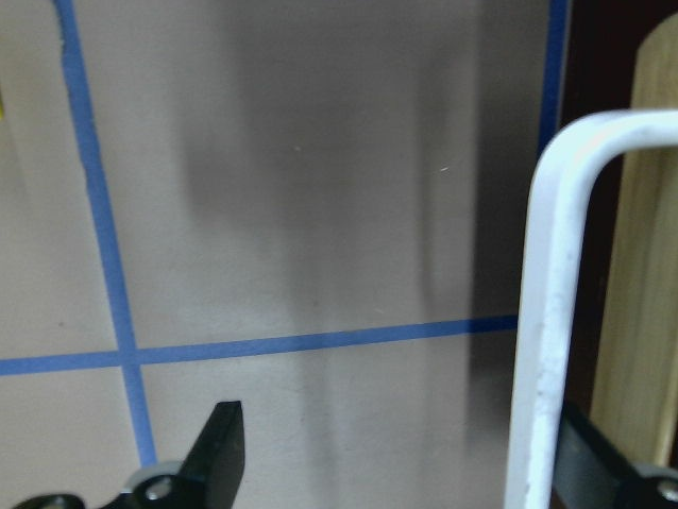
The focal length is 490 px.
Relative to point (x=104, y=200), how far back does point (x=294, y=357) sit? 4.0 cm.
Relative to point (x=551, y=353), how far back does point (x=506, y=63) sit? 12.4 cm.
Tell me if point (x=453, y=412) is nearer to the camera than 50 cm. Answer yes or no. Yes.
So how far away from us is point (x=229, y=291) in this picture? 27.1 cm.
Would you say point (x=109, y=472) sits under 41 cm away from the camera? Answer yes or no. Yes.
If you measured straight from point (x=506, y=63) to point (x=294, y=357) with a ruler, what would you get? 19.8 cm.
